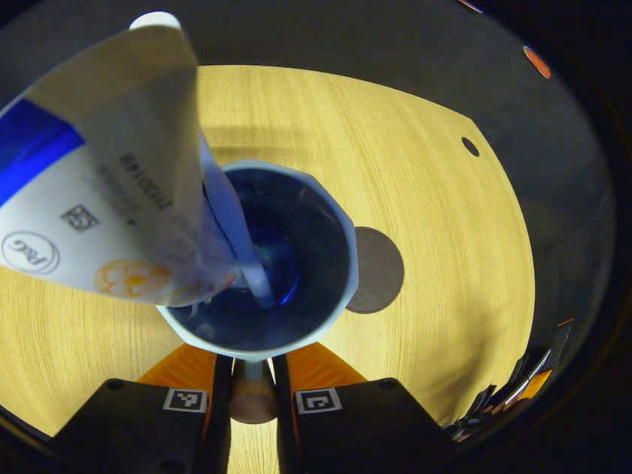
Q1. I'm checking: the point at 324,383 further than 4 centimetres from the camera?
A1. Yes.

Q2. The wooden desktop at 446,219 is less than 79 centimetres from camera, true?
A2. Yes.

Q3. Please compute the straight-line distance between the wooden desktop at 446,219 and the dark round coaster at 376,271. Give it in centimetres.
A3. About 20.4 centimetres.

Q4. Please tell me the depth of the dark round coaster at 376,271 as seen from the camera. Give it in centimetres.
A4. About 32.7 centimetres.

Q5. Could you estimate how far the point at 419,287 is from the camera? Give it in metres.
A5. About 0.347 metres.

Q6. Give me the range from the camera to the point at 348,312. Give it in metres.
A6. About 0.302 metres.

